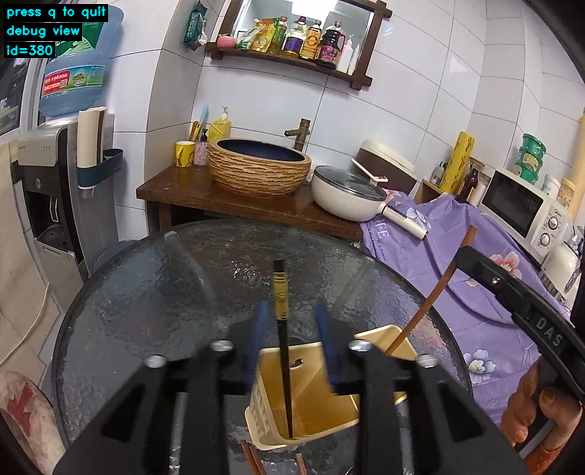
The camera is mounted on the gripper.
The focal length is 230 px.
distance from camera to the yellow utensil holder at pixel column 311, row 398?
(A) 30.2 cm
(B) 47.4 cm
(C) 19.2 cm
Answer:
(C)
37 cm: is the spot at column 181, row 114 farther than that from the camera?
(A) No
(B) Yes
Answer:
(B)
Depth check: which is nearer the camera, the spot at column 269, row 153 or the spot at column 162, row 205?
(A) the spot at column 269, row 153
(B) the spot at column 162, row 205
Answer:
(B)
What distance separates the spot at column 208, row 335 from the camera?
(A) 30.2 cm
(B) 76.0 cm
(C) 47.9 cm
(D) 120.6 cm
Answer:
(A)
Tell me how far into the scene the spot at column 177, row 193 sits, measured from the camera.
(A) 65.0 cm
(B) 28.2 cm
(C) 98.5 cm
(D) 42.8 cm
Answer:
(A)
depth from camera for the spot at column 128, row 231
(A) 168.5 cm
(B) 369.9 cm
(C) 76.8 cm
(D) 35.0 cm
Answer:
(C)
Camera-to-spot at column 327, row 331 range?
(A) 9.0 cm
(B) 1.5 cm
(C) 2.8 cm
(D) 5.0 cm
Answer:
(A)
